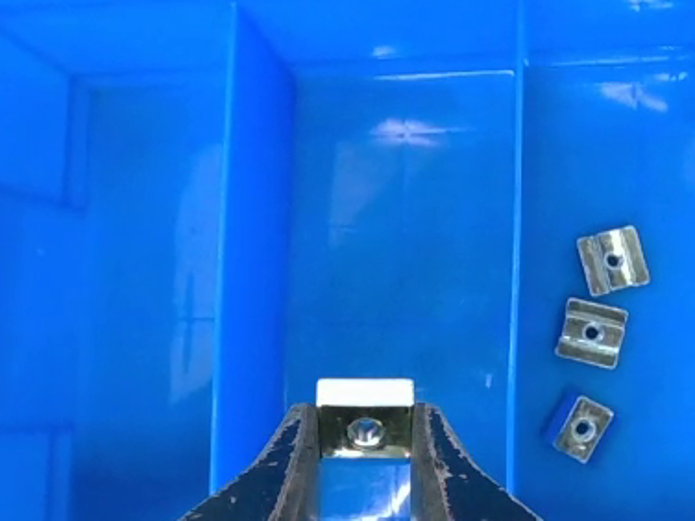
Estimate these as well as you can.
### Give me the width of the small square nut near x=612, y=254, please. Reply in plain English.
Close to 0.019 metres.

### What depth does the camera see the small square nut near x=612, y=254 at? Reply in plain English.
0.234 metres or so.

